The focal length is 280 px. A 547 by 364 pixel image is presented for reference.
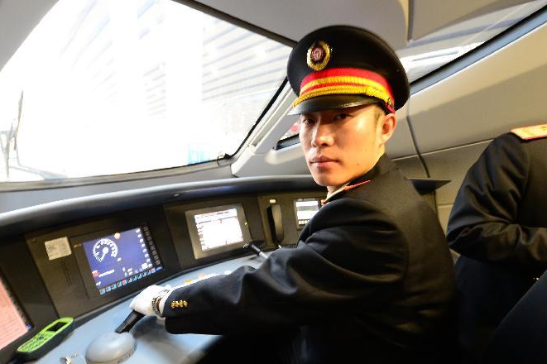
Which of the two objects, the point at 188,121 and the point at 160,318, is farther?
the point at 188,121

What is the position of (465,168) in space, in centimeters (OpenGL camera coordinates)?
(160, 11, -248)

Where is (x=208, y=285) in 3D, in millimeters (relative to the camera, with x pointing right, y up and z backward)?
(-202, -321, -836)

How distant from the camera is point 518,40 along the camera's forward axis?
1697mm

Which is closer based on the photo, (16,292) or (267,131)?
(16,292)

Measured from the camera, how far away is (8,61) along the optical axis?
80 centimetres

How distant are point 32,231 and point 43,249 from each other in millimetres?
76

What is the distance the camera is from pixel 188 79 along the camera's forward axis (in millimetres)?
1747

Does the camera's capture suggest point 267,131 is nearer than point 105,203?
No

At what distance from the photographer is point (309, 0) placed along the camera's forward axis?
45.5 inches

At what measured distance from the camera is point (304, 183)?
7.02 ft

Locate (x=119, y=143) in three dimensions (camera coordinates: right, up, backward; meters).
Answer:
(-1.01, 0.25, -1.78)

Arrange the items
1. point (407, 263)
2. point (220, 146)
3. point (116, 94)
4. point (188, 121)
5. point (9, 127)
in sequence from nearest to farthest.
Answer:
point (407, 263) → point (9, 127) → point (116, 94) → point (188, 121) → point (220, 146)

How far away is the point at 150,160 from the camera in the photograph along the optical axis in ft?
6.61

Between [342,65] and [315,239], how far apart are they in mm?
528

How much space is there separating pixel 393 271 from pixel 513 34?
6.27 ft

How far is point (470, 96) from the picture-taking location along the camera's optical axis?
189cm

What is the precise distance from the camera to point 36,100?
1.27 metres

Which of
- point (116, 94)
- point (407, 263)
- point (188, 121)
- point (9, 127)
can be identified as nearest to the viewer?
point (407, 263)

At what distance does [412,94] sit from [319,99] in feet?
5.49

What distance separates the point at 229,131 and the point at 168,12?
4.26ft

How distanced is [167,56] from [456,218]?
1687mm

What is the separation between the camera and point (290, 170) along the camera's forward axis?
9.06 feet
